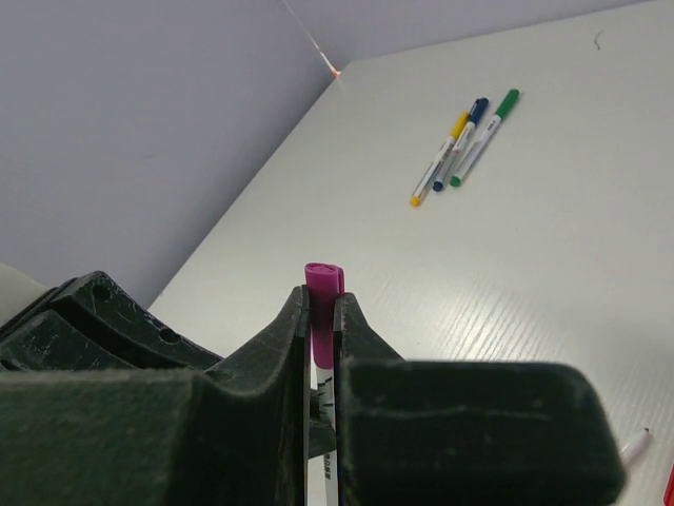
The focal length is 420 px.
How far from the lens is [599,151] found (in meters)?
0.366

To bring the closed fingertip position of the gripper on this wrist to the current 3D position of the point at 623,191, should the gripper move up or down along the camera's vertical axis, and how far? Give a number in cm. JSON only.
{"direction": "up", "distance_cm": 6.4}

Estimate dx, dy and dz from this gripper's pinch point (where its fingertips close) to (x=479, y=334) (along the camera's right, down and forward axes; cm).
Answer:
(11.0, 5.0, 17.7)

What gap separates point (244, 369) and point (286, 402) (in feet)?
0.044

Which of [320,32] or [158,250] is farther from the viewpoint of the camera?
[320,32]

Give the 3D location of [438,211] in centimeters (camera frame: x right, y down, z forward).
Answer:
(9.8, -4.0, 43.4)

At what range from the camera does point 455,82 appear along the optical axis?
1.844 ft

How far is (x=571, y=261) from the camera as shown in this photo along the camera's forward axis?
321 mm

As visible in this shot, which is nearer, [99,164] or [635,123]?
[635,123]

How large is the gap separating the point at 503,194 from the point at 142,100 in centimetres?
57.4

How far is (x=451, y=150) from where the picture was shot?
476 mm

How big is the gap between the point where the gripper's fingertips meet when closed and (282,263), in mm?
396

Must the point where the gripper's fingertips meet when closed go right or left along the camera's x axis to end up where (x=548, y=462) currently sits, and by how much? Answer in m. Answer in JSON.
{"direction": "right", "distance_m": 0.017}

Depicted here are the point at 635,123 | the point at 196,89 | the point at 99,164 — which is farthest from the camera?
the point at 196,89

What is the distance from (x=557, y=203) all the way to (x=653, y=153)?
81 millimetres

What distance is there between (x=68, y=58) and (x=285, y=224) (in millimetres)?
391

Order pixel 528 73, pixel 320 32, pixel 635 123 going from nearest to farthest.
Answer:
pixel 635 123 < pixel 528 73 < pixel 320 32

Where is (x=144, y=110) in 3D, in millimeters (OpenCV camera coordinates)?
(-322, -225, 662)

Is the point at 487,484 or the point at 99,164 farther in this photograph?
the point at 99,164

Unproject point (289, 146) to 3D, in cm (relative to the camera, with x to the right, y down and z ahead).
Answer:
(-10.1, -18.7, 74.5)

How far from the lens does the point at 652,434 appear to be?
233mm

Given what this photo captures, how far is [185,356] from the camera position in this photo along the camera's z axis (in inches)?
6.92

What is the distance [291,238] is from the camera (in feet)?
1.842

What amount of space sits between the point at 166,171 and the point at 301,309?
663 millimetres

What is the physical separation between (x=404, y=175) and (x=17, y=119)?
1.751ft

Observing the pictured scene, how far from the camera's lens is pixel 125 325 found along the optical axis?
0.169m

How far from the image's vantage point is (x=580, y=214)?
0.340 meters
